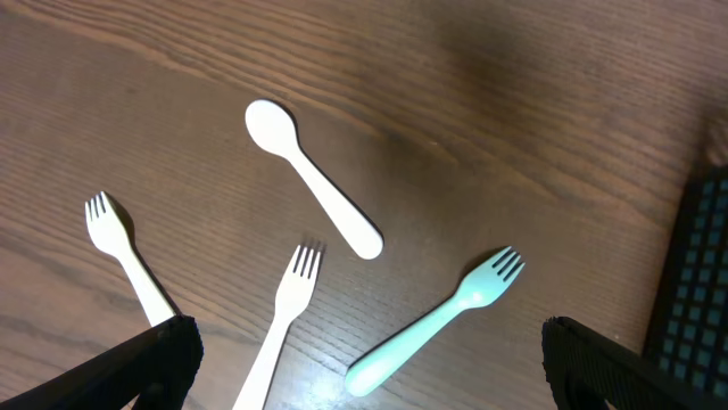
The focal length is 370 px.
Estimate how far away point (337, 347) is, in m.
0.276
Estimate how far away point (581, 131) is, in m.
0.284
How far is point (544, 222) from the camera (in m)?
0.277
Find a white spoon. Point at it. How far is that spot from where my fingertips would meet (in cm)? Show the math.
Where the fingertips would meet: pixel (362, 336), depth ≈ 9.5 cm
White spoon: pixel (269, 121), depth ≈ 29.8 cm
Forward = object depth - fingertip depth = 29.8 - 9.5 = 20.3 cm
Right of the fingertips ≈ -7.8 cm
Down from the fingertips ≈ -10.2 cm
Distance = √(forward² + right² + down²) = √(20.3² + (-7.8)² + (-10.2)²) = 24.0 cm
